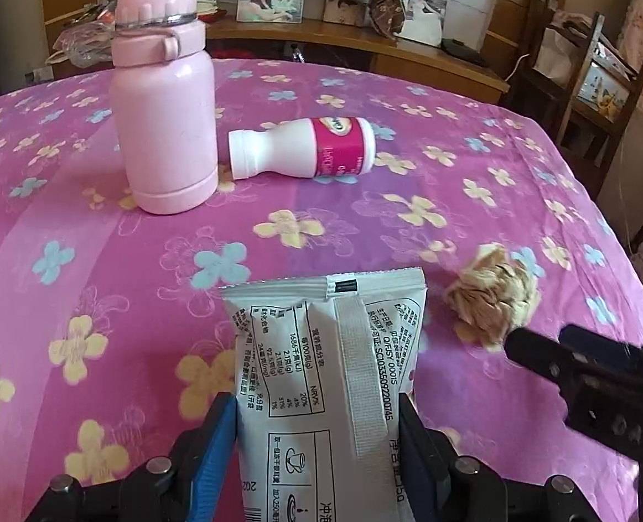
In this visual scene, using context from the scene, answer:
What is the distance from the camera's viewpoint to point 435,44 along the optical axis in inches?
47.62

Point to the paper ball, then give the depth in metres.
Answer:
(492,297), 0.171 metres

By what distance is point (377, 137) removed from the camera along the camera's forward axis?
1.133 ft

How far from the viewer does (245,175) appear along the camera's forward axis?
0.248m

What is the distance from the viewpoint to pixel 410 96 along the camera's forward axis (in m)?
0.477

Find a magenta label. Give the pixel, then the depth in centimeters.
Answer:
(342, 148), 24.2 centimeters

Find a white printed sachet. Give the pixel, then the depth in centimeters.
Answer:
(332,377), 10.6 centimeters

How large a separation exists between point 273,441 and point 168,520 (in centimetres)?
4.9

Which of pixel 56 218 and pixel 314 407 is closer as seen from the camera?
pixel 314 407

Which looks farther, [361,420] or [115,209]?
[115,209]

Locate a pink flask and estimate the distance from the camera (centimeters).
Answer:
(163, 100), 16.3 centimeters

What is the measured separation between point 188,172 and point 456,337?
0.652 ft

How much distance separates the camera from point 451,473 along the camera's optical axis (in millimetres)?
67

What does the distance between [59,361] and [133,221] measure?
0.369 ft

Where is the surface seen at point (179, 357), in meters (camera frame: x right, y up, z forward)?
(-0.072, -0.047, 0.156)

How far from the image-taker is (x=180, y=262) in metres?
0.197

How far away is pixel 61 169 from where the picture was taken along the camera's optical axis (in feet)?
0.845

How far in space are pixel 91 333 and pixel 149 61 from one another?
15.5 centimetres

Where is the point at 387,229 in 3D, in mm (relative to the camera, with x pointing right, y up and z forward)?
(47, 24, 244)

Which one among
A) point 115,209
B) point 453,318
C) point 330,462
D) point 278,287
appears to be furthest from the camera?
point 115,209

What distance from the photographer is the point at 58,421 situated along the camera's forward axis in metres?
0.119
